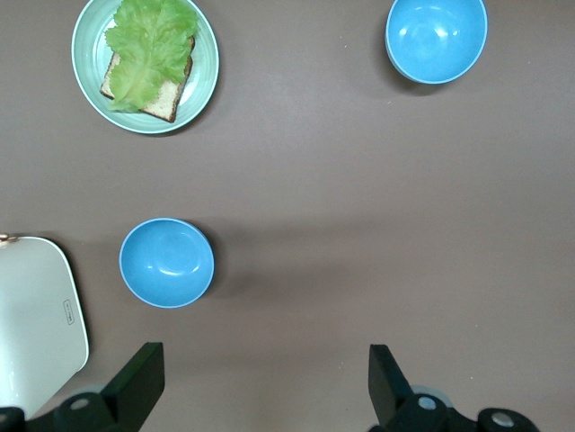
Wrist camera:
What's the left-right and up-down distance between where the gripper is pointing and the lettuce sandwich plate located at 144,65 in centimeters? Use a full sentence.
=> Lining the jaws up with the lettuce sandwich plate located at 144,65 requires a translation of 19 cm left and 24 cm up.
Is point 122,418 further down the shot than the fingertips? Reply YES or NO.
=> YES.
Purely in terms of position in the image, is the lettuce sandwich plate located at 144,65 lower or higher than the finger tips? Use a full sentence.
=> The lettuce sandwich plate located at 144,65 is higher in the image.
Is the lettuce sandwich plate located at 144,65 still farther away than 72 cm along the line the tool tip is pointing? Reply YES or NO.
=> NO
